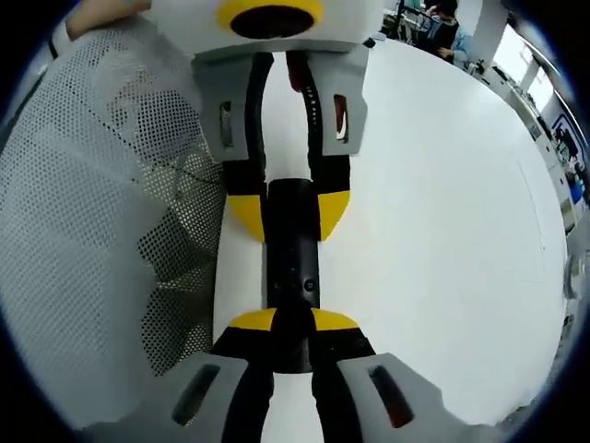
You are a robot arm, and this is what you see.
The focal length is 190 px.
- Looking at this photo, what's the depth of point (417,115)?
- Its depth is about 20.9 centimeters.
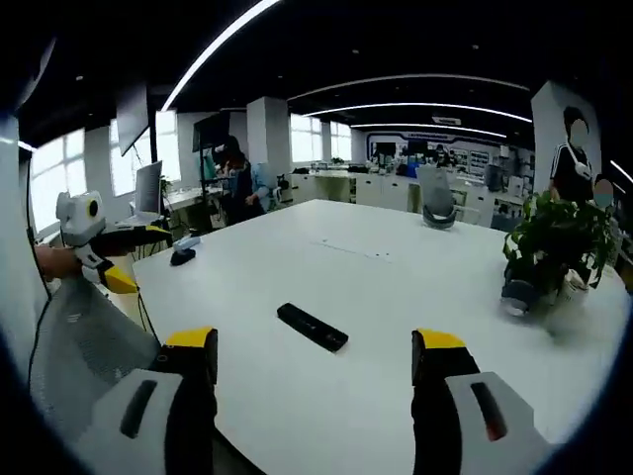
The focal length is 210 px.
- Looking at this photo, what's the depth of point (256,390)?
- Its depth is about 23.2 centimeters.
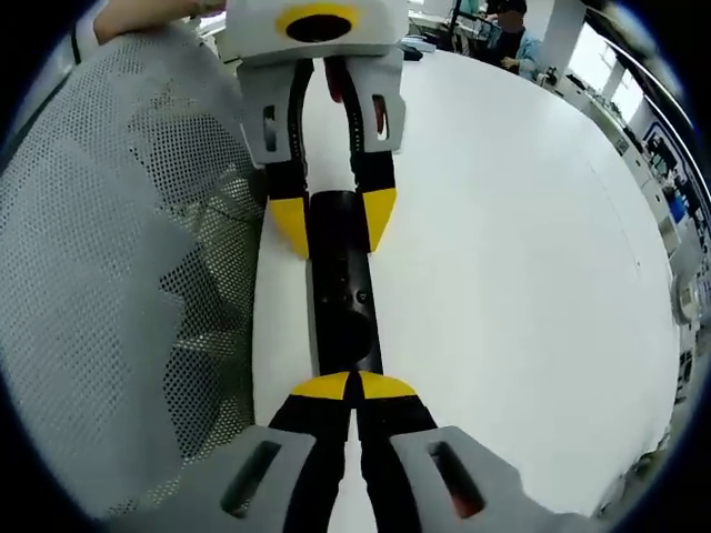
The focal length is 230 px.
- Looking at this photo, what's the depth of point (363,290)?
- Its depth is about 14.6 centimeters.
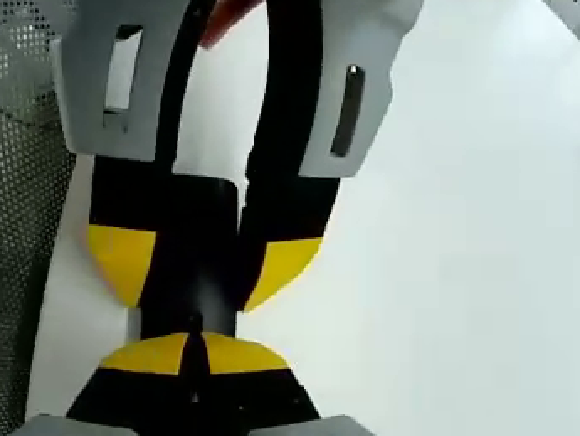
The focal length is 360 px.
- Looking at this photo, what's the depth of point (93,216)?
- Its depth is about 9.2 centimeters.
